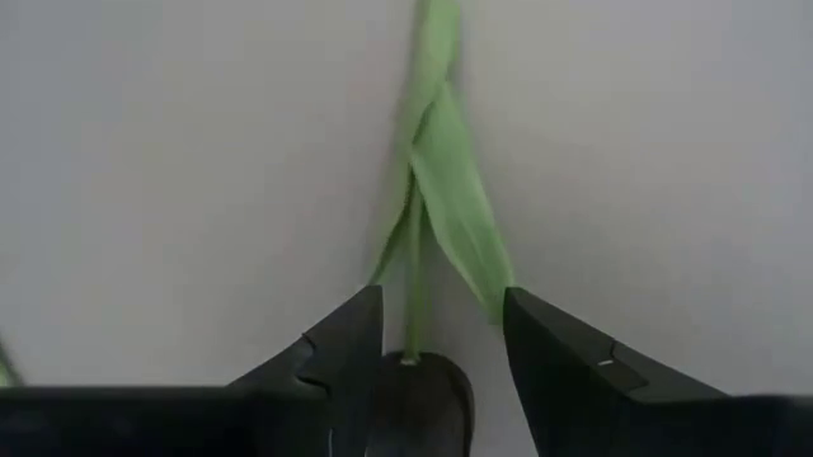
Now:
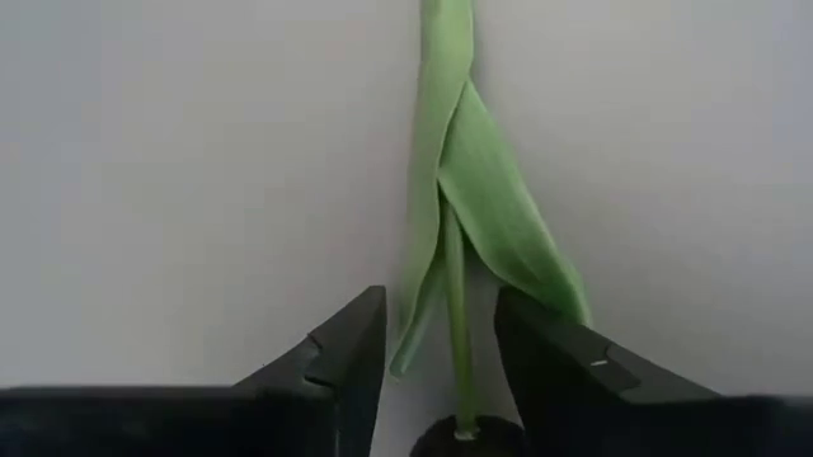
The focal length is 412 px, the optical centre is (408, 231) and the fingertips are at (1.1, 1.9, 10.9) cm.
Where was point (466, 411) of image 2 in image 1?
[412, 344]
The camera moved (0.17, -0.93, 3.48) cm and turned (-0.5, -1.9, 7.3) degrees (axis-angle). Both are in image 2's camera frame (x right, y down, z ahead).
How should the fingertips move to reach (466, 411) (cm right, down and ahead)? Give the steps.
Match in image 1: (412, 344)
Lens distortion: small
Corrected for the turn = (412, 344) rotated by (0.5, 1.9, -7.3) degrees = (440, 338)
Shift in y = 338 - 411 = -73 px
Pixels from centre = 338 - 231 = 107 px
Depth = (focal length * move down - pixels from centre * move ahead) / shift = (412 * (-0.93) - 107 * 3.48) / (-73) = (-383.16 - 372.36) / (-73) = -755.52 / (-73) = 10.3 cm
Right of the camera = (x - centre x) * depth / focal length = (466 - 408) * 10.3 / 412 = 1.5 cm
Down from the camera = (y - centre y) * depth / focal length = (411 - 231) * 10.3 / 412 = 4.5 cm
From the fingertips = (right, down, depth) - fingertips = (1.5, 4.5, 10.3) - (1.1, 1.9, 10.9) = (0.4, 2.6, -0.6) cm
Is that point where the fingertips would close? no
